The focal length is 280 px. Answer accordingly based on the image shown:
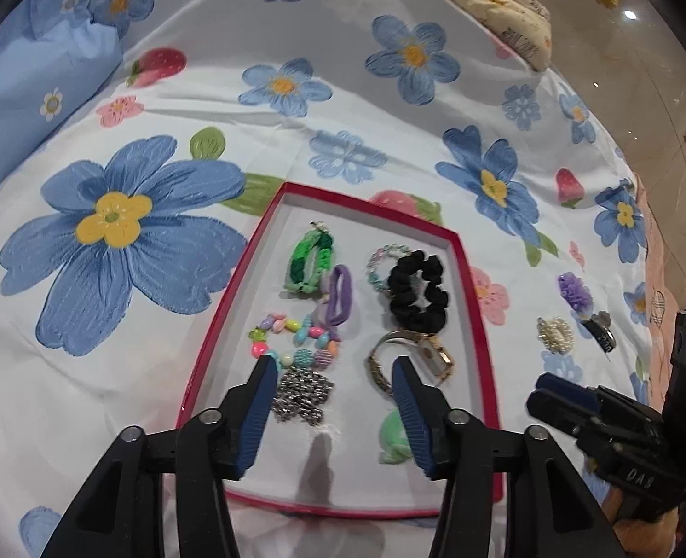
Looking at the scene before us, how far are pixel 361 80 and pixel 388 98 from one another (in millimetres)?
55

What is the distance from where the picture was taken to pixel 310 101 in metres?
0.374

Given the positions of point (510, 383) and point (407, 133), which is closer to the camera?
point (510, 383)

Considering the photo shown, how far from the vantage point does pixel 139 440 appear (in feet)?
0.189

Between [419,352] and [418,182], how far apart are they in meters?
0.267

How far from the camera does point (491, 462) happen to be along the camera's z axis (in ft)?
0.180

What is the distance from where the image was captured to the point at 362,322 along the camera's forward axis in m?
0.231

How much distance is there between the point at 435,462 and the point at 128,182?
0.340m

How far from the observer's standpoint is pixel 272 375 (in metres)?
0.108

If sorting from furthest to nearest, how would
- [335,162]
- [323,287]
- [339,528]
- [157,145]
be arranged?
[335,162] → [157,145] → [323,287] → [339,528]

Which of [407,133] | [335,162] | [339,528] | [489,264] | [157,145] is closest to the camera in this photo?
[339,528]

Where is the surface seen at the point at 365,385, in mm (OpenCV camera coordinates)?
(16, 76, 196)

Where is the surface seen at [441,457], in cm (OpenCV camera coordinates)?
(2.7, 4.8, 6.3)

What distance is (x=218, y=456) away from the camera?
0.200 ft

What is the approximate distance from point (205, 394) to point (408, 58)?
52.7 cm

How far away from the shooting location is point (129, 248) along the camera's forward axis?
0.193 meters

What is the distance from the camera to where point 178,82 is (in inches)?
12.52

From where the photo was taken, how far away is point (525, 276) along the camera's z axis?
13.83 inches

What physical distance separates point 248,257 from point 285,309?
52 mm

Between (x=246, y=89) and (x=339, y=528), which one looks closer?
(x=339, y=528)

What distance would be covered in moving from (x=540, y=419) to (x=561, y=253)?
0.529 m

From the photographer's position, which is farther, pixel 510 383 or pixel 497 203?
pixel 497 203

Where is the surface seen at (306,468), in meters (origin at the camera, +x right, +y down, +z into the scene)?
(-0.021, 0.115, 0.145)
